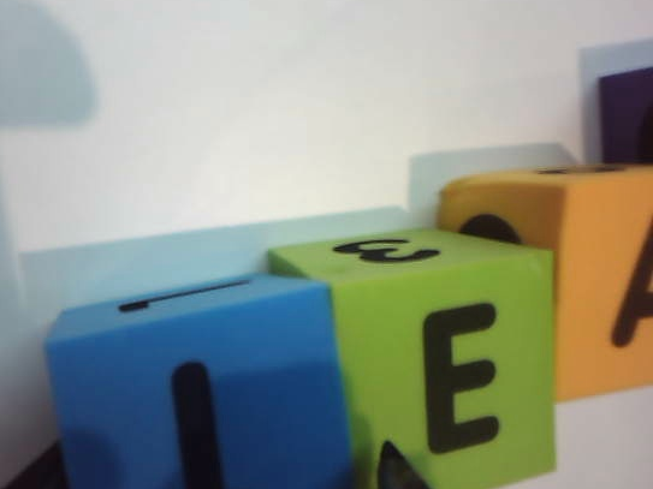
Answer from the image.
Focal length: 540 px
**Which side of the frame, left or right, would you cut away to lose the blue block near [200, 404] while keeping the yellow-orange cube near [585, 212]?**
Left.

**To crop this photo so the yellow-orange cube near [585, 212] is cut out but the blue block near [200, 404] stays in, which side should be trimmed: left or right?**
Right.

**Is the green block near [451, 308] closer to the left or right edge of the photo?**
Right.

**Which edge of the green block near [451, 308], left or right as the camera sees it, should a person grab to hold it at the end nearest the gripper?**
Left.

